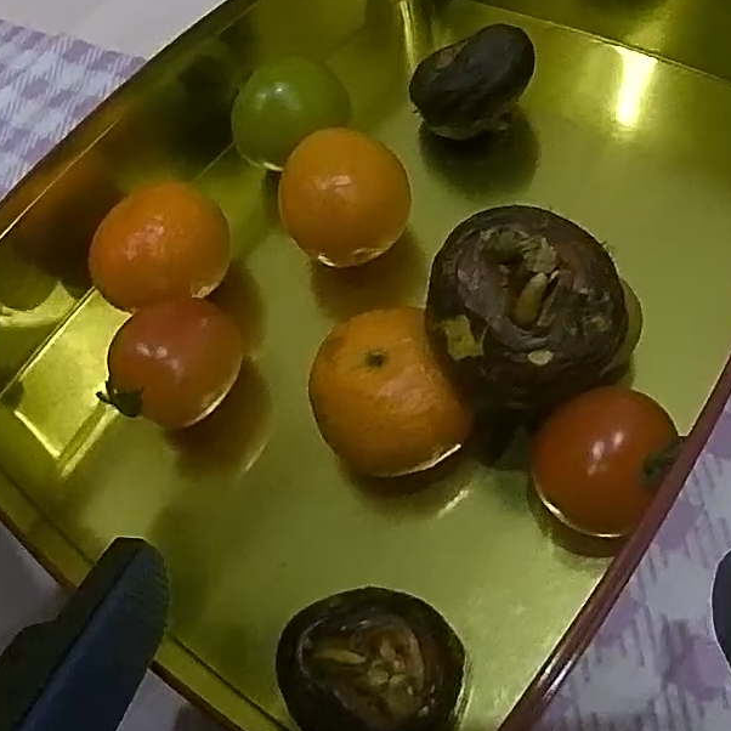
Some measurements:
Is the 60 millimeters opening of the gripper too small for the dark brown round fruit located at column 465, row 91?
No.
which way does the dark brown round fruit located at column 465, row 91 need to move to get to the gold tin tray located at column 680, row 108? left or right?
right
